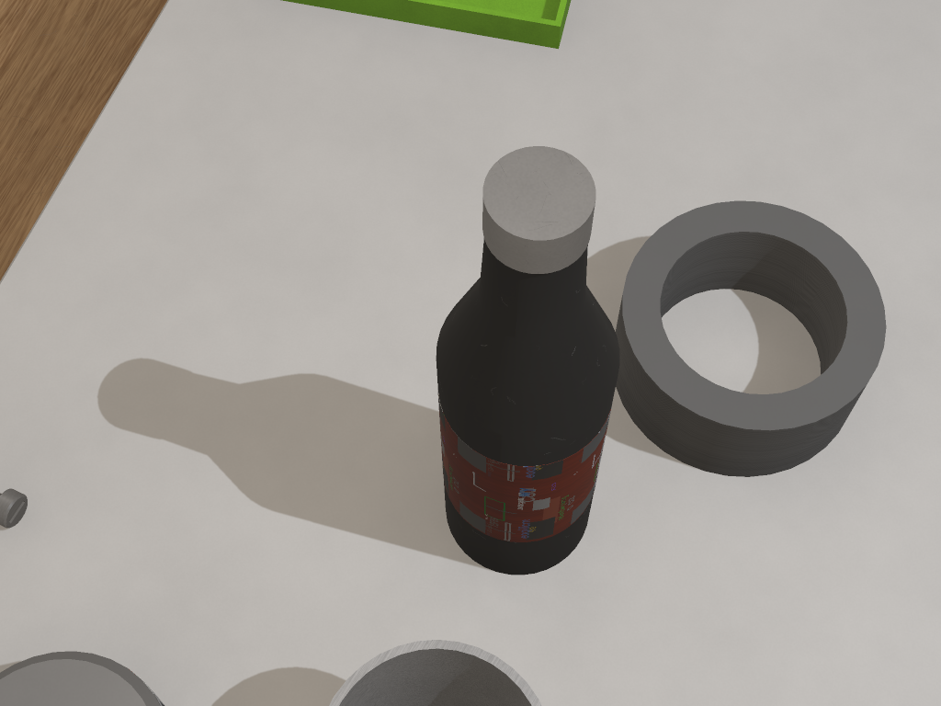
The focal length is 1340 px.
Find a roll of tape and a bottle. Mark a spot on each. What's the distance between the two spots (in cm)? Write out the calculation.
Roll of tape: at (772, 270), depth ~ 58.6 cm
Bottle: at (527, 371), depth ~ 40.5 cm
Gap in the image plane ~ 12.2 cm
Depth gap = 58.6 - 40.5 = 18.1 cm
Distance = sqrt(gap in the image plane**2 + depth gap**2) = sqrt(12.2**2 + 18.1**2) = 21.8 cm
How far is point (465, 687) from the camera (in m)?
0.468
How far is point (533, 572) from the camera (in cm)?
54.5
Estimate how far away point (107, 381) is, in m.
0.588
